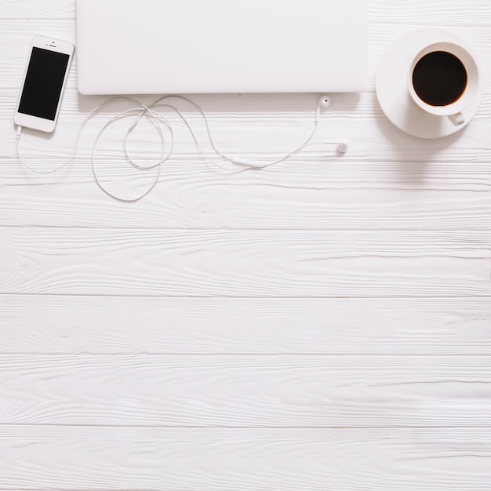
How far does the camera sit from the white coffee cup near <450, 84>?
98.8 centimetres.
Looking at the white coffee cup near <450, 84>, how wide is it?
9.3 centimetres.
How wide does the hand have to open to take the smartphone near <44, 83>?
5.6 centimetres.
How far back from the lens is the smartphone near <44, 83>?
103.6 centimetres.
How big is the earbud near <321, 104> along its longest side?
4.0 centimetres.
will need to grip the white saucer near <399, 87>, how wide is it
14.3 centimetres.
